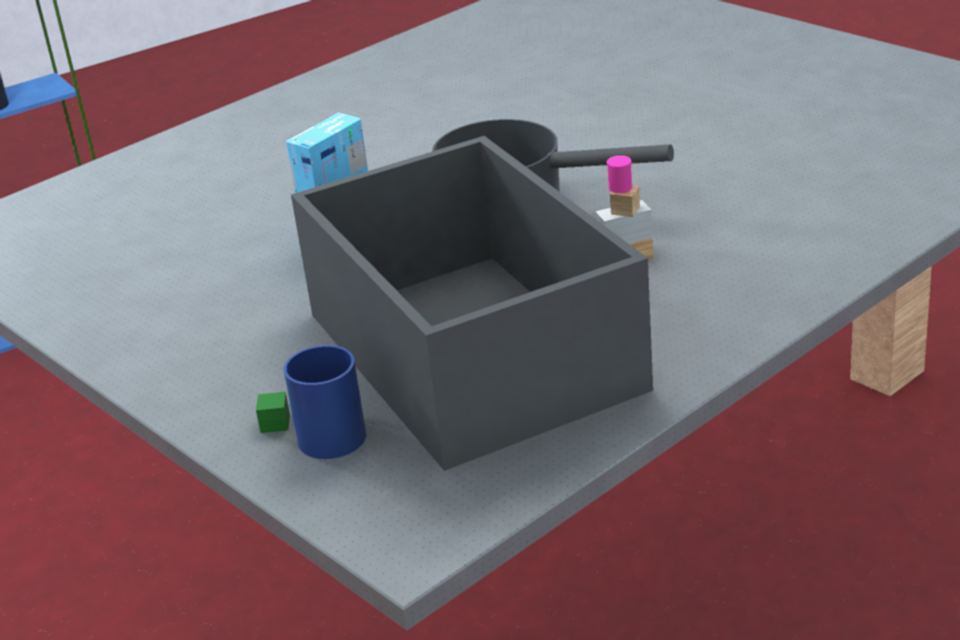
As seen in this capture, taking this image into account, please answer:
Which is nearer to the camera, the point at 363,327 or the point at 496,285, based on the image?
the point at 363,327

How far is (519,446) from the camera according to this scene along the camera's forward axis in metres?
1.630

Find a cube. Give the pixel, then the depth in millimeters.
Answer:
(625, 202), 1893 millimeters

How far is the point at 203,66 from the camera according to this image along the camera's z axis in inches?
204.08

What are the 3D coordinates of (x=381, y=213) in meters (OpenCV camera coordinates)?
(-0.121, -0.131, 1.868)

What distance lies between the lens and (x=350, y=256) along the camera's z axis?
1.669 m

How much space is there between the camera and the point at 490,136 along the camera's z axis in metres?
2.131

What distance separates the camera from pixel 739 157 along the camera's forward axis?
2162 millimetres

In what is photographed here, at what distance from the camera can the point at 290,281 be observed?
1980 millimetres

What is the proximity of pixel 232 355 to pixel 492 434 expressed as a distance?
393 millimetres

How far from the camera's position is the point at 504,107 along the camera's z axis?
2.386 metres

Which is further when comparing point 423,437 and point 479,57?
point 479,57

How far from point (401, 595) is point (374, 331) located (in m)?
0.341

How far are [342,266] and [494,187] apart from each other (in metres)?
0.273

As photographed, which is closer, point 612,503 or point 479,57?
point 479,57

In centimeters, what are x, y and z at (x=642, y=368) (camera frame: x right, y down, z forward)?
(17.8, 5.3, 167.2)

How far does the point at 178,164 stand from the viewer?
91.32 inches

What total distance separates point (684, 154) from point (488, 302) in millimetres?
468
